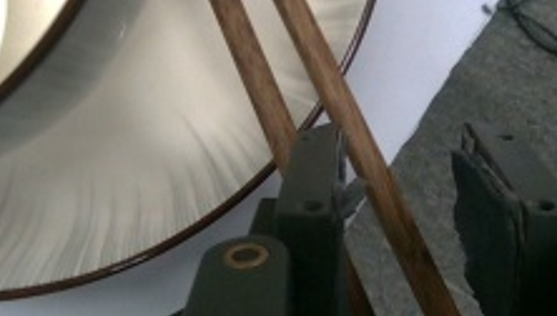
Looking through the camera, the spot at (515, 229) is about 7 cm away.
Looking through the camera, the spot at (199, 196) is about 13 cm away.
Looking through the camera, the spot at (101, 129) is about 15 cm away.
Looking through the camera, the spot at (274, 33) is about 14 cm away.
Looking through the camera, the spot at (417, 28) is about 15 cm away.
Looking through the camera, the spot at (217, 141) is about 14 cm away.
